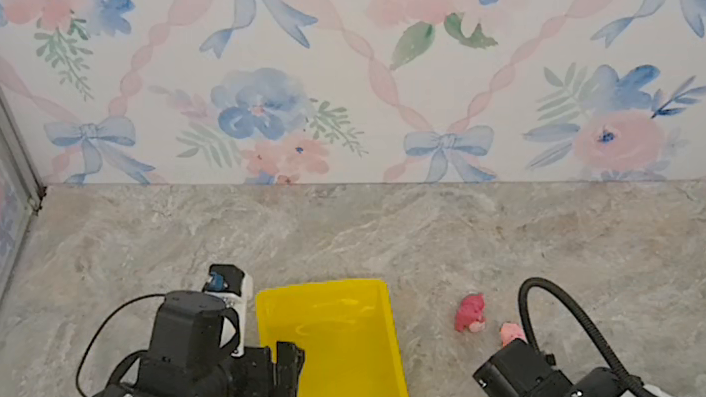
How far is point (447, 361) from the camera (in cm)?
102.8
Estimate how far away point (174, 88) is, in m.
1.115
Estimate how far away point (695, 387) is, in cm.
100.0
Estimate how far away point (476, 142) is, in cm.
119.3
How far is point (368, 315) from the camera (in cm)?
105.6
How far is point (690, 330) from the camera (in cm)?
106.1
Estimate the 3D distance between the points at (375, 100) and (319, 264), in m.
0.263
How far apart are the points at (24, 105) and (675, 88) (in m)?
0.981
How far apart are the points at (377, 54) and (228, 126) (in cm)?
26.4
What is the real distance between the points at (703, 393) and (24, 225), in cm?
106.8
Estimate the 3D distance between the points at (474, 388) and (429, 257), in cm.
23.2
